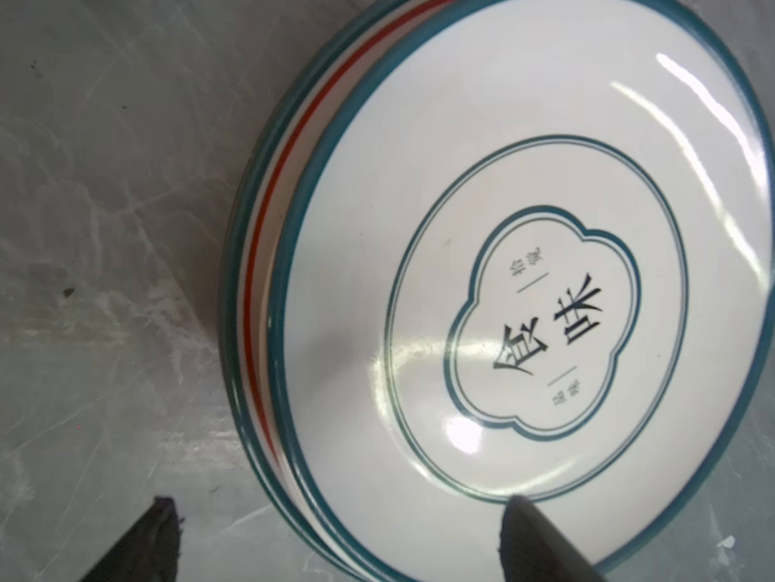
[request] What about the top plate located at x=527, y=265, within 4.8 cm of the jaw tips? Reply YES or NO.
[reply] NO
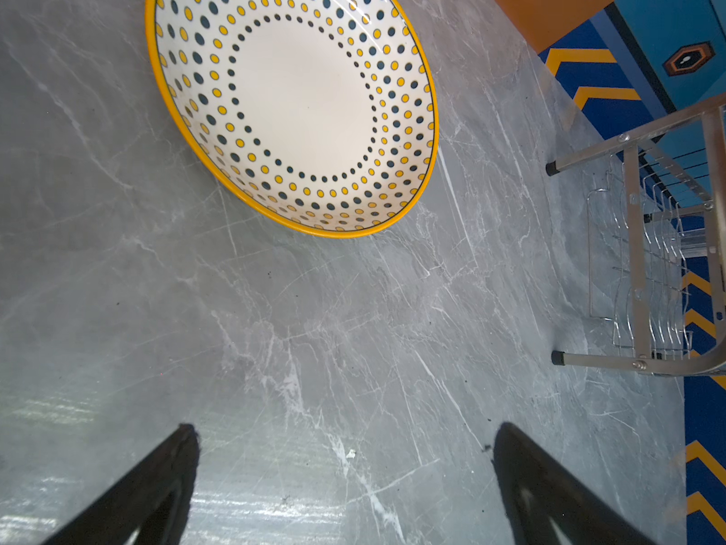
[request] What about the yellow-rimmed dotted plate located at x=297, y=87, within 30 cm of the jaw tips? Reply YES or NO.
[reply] YES
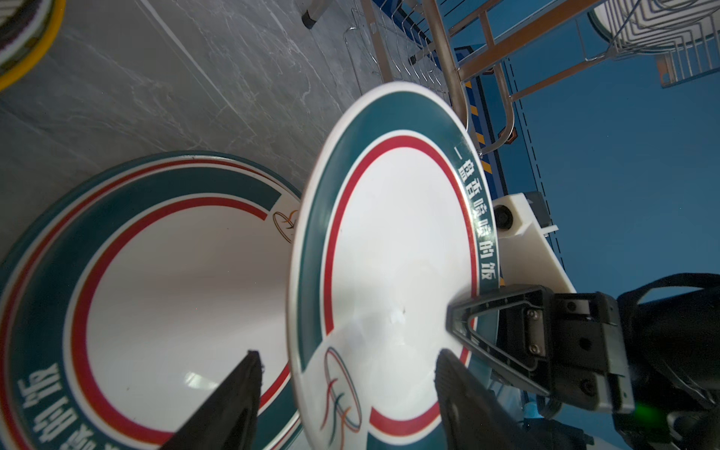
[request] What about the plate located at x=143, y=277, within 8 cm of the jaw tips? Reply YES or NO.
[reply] NO
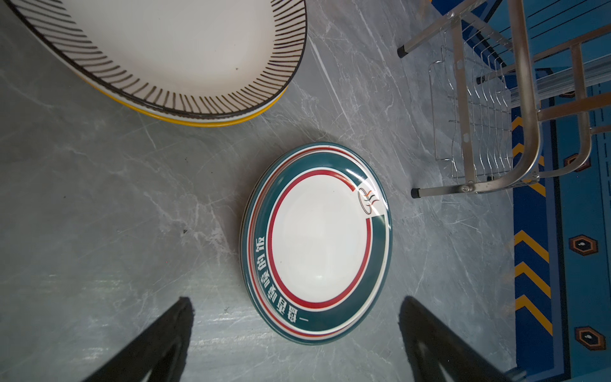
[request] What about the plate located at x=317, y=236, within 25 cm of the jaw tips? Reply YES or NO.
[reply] YES
